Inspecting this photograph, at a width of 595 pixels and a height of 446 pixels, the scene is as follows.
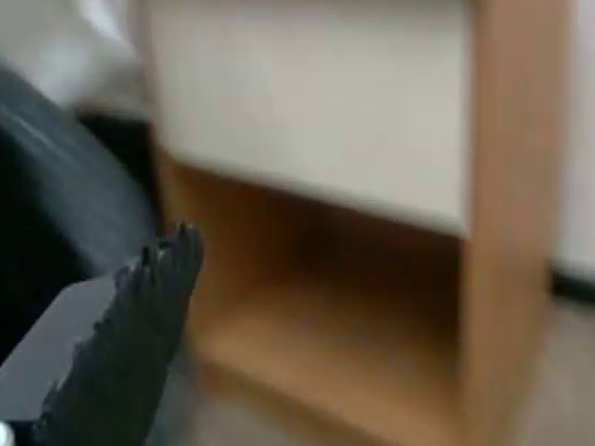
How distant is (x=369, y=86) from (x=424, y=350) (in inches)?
13.47

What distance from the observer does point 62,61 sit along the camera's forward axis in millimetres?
520

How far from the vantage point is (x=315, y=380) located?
68.1 centimetres

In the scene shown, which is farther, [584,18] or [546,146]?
[584,18]

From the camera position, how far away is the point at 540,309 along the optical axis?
672 mm

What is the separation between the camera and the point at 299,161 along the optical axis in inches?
20.24

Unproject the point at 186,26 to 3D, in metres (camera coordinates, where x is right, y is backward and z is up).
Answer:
(-0.103, -0.540, 0.141)

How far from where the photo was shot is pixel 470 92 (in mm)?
396

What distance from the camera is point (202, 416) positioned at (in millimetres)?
757

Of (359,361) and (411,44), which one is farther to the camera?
(359,361)

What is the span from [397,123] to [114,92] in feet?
1.183

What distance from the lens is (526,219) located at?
0.545 metres

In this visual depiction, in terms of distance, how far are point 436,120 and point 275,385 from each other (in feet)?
1.204

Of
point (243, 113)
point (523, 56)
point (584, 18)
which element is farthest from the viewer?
point (584, 18)

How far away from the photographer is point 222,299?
2.461 feet

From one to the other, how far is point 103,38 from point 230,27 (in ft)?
0.407

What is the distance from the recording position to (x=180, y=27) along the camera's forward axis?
1.786 feet

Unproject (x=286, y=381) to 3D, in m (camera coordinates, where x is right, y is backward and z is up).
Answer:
(-0.011, -0.687, -0.150)

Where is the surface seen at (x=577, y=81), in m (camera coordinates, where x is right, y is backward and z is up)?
(0.393, -0.708, 0.150)

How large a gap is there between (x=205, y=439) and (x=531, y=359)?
0.441 metres

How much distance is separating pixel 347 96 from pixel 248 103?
0.111 meters

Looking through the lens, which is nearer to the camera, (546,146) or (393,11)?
(393,11)

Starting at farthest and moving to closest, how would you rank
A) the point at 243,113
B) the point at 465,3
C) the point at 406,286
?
the point at 406,286, the point at 243,113, the point at 465,3
